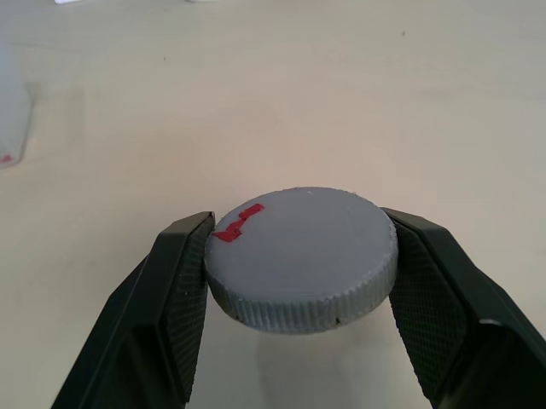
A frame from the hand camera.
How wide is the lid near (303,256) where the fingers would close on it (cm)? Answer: 4.4cm
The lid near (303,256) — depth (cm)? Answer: 7.7cm
